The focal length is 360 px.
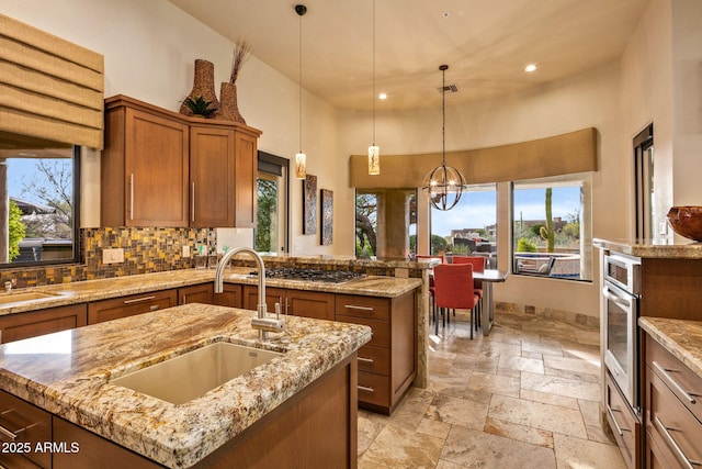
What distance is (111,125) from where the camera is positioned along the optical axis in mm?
2848

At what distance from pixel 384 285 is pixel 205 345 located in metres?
1.66

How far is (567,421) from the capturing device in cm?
248

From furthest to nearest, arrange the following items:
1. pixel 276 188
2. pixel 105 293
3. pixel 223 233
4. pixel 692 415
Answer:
pixel 276 188
pixel 223 233
pixel 105 293
pixel 692 415

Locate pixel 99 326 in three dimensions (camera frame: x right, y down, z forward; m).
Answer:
(-1.02, 0.37, 1.45)

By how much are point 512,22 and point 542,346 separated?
11.7 feet

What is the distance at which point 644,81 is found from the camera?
3.68 m

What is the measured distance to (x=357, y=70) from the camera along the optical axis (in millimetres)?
4965

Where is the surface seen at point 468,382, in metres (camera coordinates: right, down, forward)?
(1.03, 1.29, 3.11)

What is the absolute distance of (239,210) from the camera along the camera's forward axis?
3.64 m

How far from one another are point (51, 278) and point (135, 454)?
2634 millimetres

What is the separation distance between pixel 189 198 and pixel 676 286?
3.46m

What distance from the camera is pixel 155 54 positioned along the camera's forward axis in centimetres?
335

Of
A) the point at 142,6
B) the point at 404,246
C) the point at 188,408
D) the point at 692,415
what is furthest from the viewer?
the point at 404,246

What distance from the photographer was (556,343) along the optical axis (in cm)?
419

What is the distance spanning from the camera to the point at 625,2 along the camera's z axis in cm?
346

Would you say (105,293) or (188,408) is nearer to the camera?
(188,408)

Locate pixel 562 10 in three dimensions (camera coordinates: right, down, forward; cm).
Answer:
(211, -224, 358)

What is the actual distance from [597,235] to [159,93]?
5.53 metres

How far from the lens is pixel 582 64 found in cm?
477

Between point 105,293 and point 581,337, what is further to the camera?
point 581,337

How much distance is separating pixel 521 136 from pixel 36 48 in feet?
18.9

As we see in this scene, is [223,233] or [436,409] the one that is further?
[223,233]
